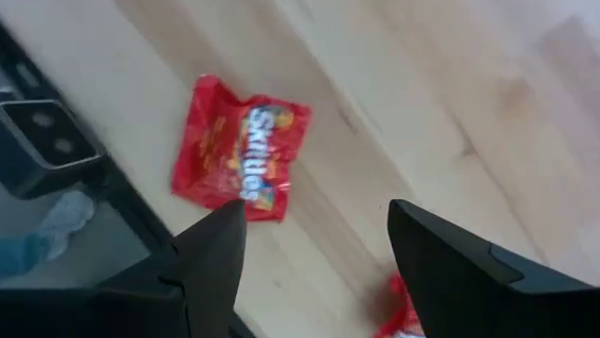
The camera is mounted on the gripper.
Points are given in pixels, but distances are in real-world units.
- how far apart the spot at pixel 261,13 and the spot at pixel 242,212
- Approximately 146mm.
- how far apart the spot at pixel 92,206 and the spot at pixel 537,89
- Approximately 285mm.
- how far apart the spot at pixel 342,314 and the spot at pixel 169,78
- Approximately 187mm.
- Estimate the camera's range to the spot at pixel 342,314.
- Approximately 229mm.
